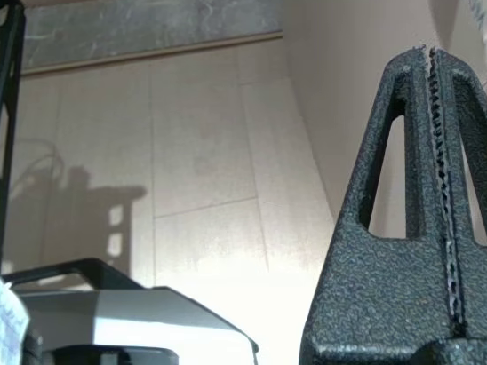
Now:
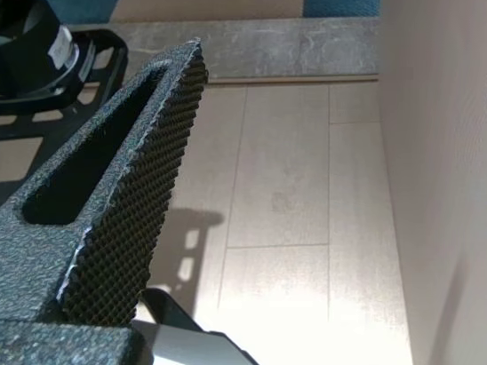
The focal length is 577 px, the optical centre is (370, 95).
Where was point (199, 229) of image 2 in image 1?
[122, 204]
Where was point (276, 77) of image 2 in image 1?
[179, 47]
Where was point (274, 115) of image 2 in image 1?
[182, 84]
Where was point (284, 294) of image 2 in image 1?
[220, 250]
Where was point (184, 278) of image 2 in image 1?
[114, 253]
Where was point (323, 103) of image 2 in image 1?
[230, 65]
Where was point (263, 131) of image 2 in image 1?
[173, 101]
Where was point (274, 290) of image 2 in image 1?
[209, 249]
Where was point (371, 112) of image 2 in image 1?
[281, 67]
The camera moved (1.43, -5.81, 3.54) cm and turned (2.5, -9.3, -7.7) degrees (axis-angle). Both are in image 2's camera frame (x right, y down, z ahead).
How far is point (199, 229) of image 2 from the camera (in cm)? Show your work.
Match in image 1: (122, 204)
Lens distortion: small
Corrected for the turn = (122, 204) rotated by (-2.5, 9.3, 7.7) degrees = (212, 197)
Shift in y = 197 - 229 = -32 px
Pixels from centre = 197 - 95 = 102 px
Depth = (focal length * move down - pixels from centre * move ahead) / shift = (577 * (-5.81) - 102 * 3.54) / (-32) = (-3352.37 - 361.08) / (-32) = -3713.45 / (-32) = 116.0 cm
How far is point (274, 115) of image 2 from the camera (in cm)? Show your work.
Match in image 1: (182, 84)
Lens distortion: small
Corrected for the turn = (182, 84) rotated by (-2.5, 9.3, 7.7) degrees = (282, 91)
Shift in y = 91 - 115 = -24 px
Pixels from centre = 91 - 95 = -4 px
Depth = (focal length * move down - pixels from centre * move ahead) / shift = (577 * (-5.81) - (-4) * 3.54) / (-24) = (-3352.37 - (-14.16)) / (-24) = -3338.21 / (-24) = 139.1 cm
